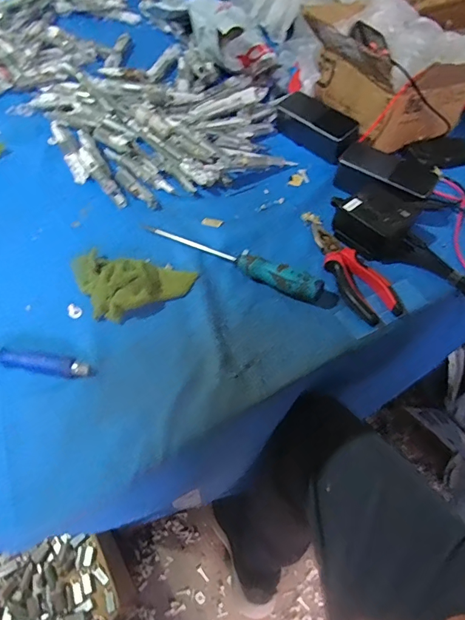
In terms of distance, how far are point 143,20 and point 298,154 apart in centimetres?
54.3

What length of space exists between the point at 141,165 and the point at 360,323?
37.8cm

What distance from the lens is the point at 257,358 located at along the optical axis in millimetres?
439

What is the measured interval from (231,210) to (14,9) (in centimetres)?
73.5

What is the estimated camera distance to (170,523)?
907 mm

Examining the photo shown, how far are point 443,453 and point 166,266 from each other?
78.8cm

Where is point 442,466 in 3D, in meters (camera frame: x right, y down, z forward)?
(0.474, 0.352, 0.937)

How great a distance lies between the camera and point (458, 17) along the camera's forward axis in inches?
29.76

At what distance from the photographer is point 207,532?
905mm

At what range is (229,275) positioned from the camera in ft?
1.629

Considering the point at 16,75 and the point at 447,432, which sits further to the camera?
the point at 447,432

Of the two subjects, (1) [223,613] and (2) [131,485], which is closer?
(2) [131,485]

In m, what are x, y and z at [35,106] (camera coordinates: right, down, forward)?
(-0.323, -0.334, 0.682)

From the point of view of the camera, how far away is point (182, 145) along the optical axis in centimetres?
59.4

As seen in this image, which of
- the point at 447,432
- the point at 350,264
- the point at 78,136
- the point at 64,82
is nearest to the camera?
the point at 350,264

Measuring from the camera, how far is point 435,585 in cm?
41.7

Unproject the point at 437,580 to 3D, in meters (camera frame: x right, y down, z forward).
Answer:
(0.206, 0.272, 0.418)

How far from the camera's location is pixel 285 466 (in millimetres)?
595

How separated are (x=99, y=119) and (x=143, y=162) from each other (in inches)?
4.92

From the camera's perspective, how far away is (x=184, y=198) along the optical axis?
56.7 centimetres

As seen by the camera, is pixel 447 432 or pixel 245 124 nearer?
pixel 245 124

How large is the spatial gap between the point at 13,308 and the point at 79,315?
0.246 feet

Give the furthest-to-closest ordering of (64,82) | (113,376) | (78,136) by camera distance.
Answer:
(64,82) → (78,136) → (113,376)
